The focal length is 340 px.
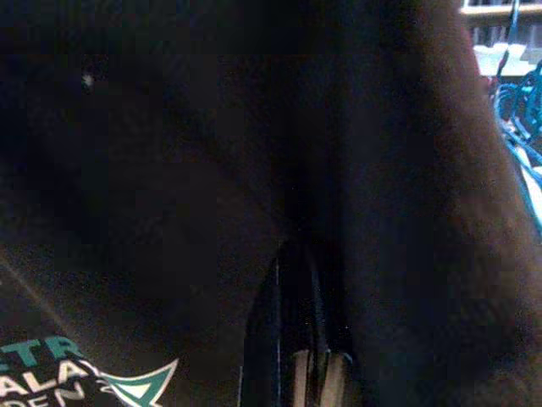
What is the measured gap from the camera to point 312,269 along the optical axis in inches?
3.02

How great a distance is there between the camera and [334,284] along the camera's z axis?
0.245 ft

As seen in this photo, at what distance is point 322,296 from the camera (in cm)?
7.0

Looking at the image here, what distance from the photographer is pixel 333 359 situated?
65mm

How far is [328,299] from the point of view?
6.9cm

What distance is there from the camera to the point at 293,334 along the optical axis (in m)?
0.068

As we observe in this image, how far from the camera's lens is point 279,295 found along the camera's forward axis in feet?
0.249

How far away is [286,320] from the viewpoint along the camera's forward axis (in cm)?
7.0

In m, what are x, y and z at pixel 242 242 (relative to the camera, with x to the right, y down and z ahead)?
(-0.009, 0.013, 0.102)

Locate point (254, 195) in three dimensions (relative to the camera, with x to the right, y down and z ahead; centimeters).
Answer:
(-0.5, -0.1, 9.6)

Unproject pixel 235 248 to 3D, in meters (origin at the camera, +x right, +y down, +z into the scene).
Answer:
(-0.011, 0.014, 0.102)

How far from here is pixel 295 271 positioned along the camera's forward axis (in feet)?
0.258
